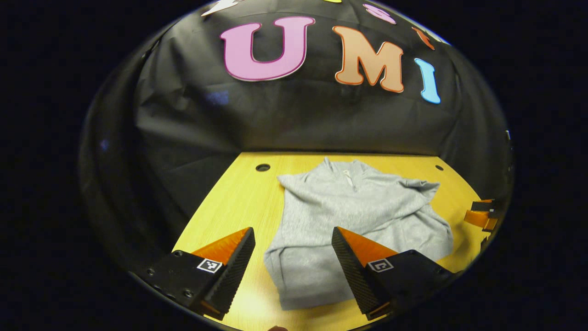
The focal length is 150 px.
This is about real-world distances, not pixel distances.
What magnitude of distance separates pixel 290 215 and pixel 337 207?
0.10 m

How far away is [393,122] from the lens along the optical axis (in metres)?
0.47

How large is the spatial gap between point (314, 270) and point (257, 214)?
184 millimetres

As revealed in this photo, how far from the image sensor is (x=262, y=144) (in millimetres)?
556

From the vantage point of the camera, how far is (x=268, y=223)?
0.943ft

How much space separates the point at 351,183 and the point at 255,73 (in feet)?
1.60

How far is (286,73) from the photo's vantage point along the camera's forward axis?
0.38 metres

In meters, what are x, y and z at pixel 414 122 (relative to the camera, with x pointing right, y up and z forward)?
(0.531, 0.228, 0.457)

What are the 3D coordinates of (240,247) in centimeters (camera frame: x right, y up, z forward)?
(-4.2, -7.0, 9.3)

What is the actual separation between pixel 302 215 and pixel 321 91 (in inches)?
16.88

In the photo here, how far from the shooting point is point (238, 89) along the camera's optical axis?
15.89 inches

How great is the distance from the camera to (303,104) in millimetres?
454

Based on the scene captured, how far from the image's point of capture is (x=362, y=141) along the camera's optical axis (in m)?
0.54

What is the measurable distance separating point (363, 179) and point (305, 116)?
11.93 inches

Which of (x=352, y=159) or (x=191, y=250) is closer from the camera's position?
(x=191, y=250)

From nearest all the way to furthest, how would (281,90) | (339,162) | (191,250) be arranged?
(191,250), (281,90), (339,162)

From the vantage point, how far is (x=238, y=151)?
586 millimetres

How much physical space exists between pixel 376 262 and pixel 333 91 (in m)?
0.52

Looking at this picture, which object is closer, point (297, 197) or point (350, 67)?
point (297, 197)

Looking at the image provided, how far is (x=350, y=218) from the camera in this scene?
0.23 metres

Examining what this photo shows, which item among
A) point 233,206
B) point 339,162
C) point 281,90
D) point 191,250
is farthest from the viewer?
point 339,162

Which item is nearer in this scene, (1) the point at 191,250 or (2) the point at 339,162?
(1) the point at 191,250

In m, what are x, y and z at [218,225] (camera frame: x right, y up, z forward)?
(-0.168, -0.148, 0.273)
